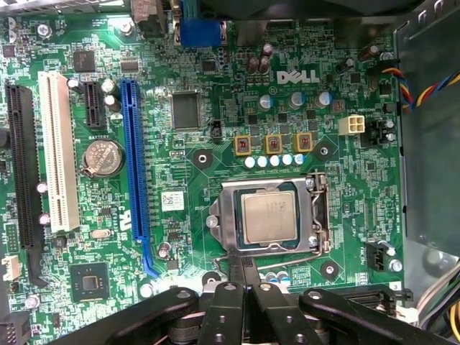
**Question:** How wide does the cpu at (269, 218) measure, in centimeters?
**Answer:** 3.2 cm

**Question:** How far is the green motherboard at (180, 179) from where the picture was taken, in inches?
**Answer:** 6.8 in

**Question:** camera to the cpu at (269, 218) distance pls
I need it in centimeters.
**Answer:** 17.1 cm

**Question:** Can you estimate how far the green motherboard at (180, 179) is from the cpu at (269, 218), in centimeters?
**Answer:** 5.9 cm

